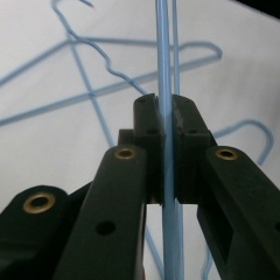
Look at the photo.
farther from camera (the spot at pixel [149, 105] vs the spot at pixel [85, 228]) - The spot at pixel [149, 105]
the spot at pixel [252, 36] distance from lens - 413 millimetres
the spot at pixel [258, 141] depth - 320 millimetres
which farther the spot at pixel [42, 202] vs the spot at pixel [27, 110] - The spot at pixel [27, 110]
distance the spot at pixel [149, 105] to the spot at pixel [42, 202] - 62 millimetres
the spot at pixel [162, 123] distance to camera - 102 millimetres
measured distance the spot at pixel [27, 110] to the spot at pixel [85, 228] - 277 millimetres
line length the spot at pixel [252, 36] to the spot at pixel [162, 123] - 394 millimetres
